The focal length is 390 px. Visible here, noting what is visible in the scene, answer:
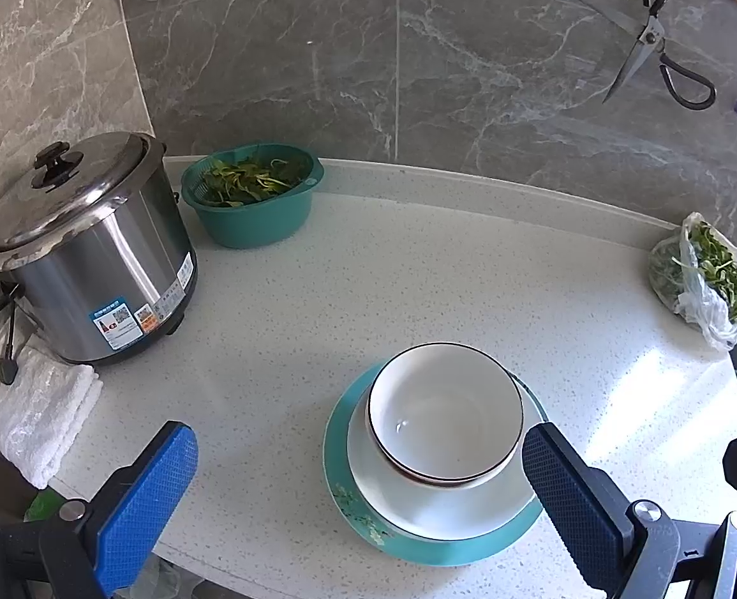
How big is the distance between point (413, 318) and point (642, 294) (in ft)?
1.500

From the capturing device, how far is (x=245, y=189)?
675 millimetres

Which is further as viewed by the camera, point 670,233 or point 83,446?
point 670,233

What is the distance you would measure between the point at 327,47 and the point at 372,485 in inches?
27.15

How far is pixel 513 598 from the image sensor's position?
0.981 ft

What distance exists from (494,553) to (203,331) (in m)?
0.486

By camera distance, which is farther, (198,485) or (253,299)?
(253,299)

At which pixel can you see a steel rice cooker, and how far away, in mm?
[85, 249], 369 mm

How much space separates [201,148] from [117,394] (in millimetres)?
596

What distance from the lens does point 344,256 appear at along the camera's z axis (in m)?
0.674

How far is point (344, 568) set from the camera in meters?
0.336

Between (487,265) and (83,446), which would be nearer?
(83,446)

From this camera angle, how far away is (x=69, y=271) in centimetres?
36.9

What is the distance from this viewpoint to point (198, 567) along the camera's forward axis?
12.76 inches

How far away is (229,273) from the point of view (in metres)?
0.649

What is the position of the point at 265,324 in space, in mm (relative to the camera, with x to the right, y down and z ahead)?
(-151, 35, 570)

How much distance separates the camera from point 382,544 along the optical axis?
308 mm

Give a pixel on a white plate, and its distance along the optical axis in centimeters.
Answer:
(455,511), 30.3 centimeters

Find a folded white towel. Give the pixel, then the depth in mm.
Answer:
(34, 409), 421 mm

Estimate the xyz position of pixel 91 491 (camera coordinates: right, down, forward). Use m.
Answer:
(-0.357, 0.240, 0.373)

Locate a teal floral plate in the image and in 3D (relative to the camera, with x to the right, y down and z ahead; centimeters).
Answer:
[365,517], at (-0.2, 19.9, 32.5)
